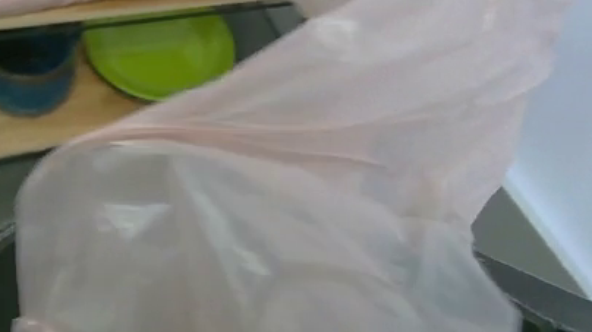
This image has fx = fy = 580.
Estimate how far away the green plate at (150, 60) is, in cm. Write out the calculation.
Actual size ≈ 14.5 cm
Edges: (94, 68), (235, 48)
Apparent size = √((235 − 94)² + (68 − 48)²) = 142 px
Depth = focal length × actual size ÷ apparent size = 580 × 14.5 ÷ 142 = 59.2 cm
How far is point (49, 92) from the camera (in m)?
0.490
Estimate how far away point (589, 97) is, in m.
0.583
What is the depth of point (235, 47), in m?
0.613
